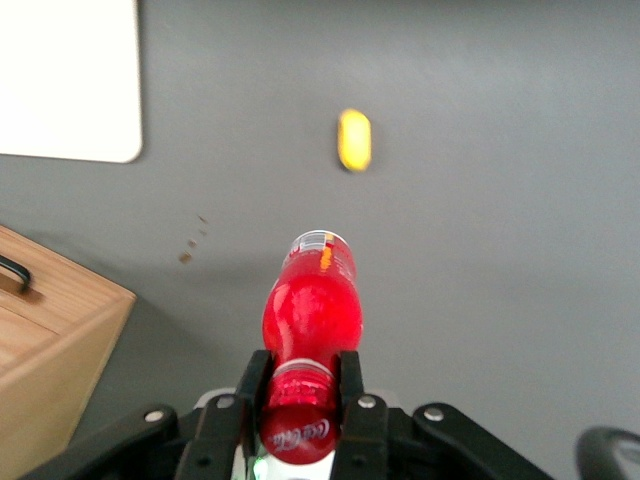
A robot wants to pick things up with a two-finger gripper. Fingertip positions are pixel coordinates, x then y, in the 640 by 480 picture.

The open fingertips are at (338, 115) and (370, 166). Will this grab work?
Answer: Yes

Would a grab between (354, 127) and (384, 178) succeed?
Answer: No

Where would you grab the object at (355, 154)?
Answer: [[332, 141], [374, 140]]

